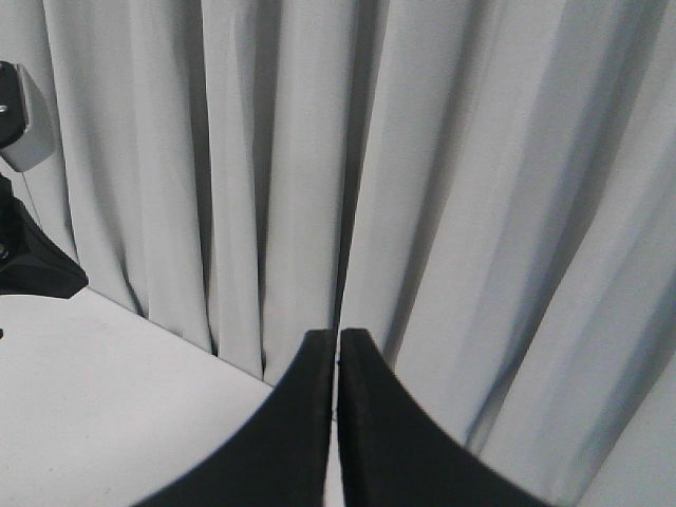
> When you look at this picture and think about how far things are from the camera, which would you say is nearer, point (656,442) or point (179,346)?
Point (656,442)
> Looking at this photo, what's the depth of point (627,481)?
54.5 cm
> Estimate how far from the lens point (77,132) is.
75.2 cm
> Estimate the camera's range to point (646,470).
52.5 cm
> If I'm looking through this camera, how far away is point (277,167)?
60.4 cm
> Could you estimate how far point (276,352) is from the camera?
76.9 cm
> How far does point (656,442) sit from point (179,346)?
67.2 cm
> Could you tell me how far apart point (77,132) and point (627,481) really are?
81.3 cm
